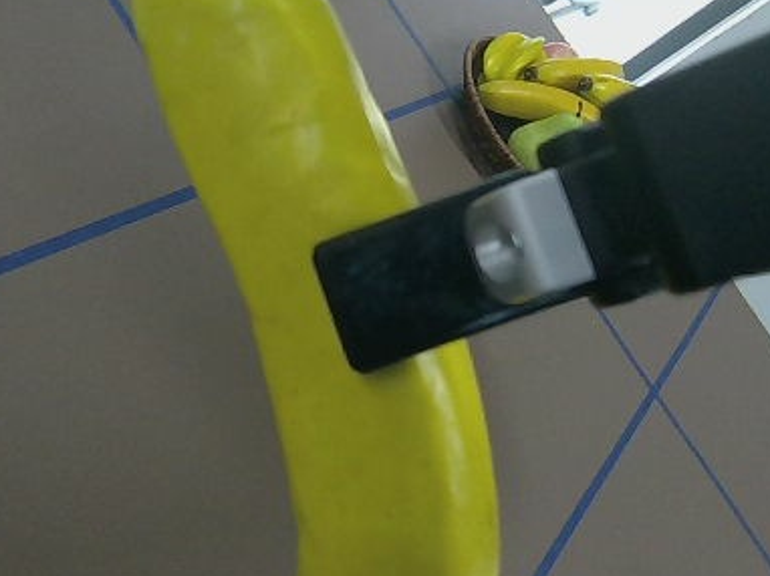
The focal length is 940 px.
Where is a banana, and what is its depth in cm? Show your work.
Position in the image: (517, 99)
Opposite edges: (482, 100), (583, 100)
Span in the image = 583 - 482 = 101 px
True span ~ 11.1 cm
Distance = focal length * true span / span in the image = 940 * 11.1 / 101 = 103.3 cm
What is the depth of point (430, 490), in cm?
17.7
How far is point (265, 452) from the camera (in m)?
0.626
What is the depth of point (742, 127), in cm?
13.5
